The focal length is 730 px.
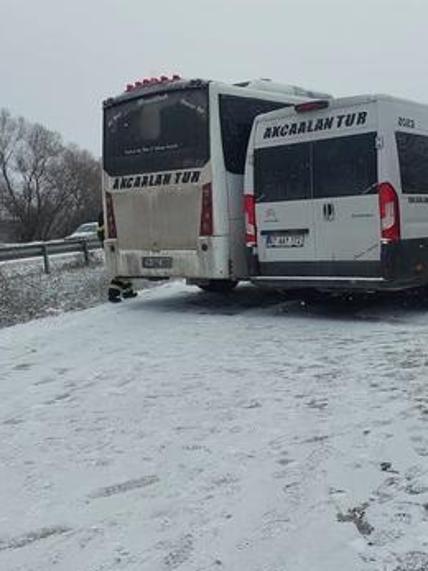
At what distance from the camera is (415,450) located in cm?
426

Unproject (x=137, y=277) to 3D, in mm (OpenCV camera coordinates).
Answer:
(-1032, -124, 10001)

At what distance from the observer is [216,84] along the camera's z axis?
9050mm

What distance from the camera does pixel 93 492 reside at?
3.93 metres

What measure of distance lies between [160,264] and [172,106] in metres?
2.07

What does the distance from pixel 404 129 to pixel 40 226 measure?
57601mm

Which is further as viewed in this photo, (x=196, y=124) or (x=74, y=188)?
(x=74, y=188)

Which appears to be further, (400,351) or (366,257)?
(366,257)

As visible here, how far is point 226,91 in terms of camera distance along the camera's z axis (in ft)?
30.1

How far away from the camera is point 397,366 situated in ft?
20.6

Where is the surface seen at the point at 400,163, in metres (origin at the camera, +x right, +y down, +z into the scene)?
(2.10, -1.37, 8.03)

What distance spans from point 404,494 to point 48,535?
1695mm

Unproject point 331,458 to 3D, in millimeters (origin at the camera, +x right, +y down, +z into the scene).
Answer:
(669, 970, 4231)

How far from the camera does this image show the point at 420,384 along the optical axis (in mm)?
5667

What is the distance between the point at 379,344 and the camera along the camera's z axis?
7.20 meters

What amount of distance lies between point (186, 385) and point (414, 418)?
6.34ft

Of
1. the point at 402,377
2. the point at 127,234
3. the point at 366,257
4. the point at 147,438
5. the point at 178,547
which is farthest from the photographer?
the point at 127,234

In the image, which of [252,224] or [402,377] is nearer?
[402,377]

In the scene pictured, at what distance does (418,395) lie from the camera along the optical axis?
5341 millimetres

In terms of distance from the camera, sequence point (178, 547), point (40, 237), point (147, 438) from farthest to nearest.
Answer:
point (40, 237) → point (147, 438) → point (178, 547)

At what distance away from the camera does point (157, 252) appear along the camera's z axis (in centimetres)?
967

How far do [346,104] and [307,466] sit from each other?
521 centimetres

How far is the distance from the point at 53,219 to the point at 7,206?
494 centimetres
